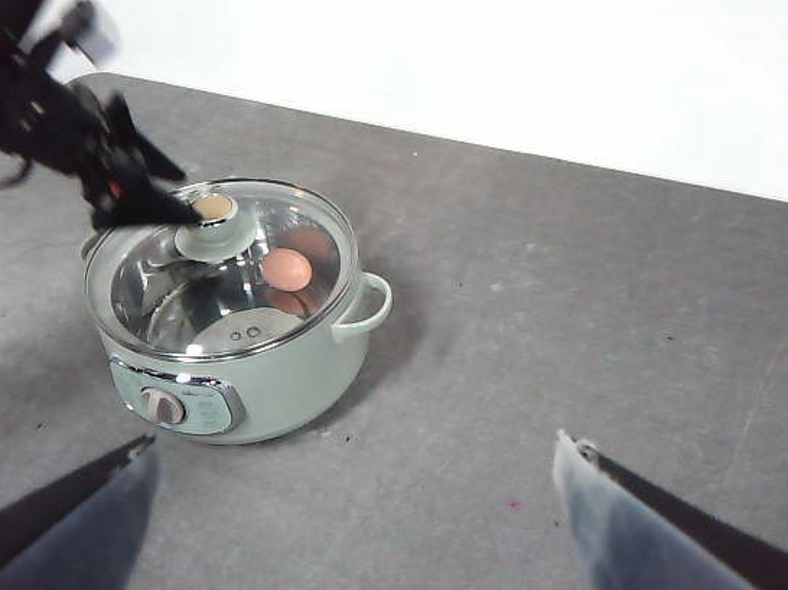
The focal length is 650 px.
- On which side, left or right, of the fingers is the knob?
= left
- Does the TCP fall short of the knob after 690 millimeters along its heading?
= No
